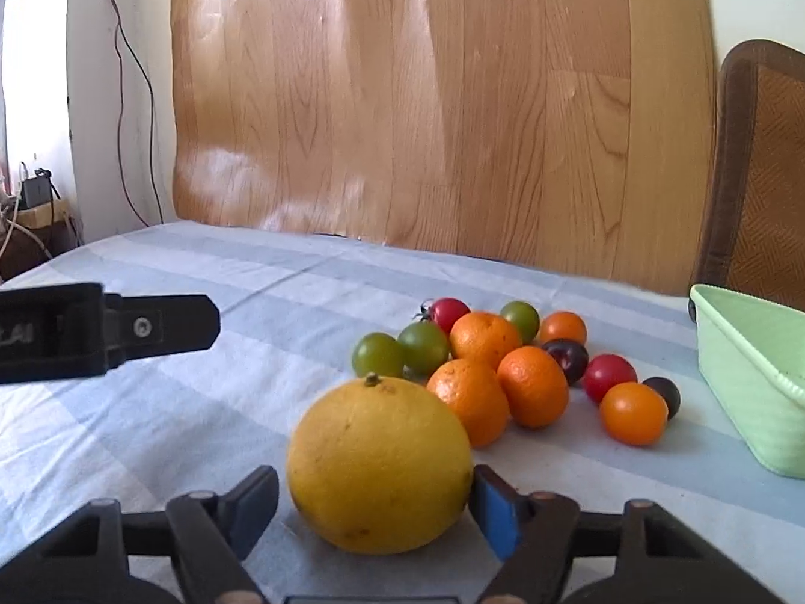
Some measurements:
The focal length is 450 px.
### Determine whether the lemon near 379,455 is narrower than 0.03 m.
nope

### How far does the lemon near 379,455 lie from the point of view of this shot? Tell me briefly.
Somewhere near 0.121 m.

